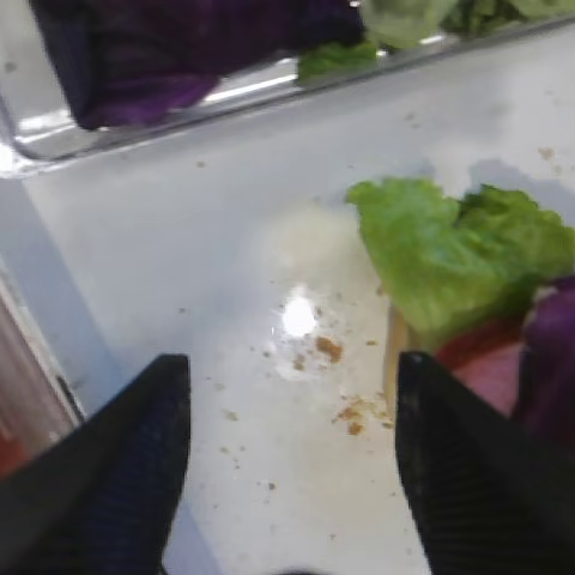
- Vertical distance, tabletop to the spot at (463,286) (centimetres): 3.6
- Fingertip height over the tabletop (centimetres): 9.4
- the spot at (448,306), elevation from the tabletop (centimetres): 3.5
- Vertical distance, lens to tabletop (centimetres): 20.4
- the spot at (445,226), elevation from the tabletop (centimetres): 3.1
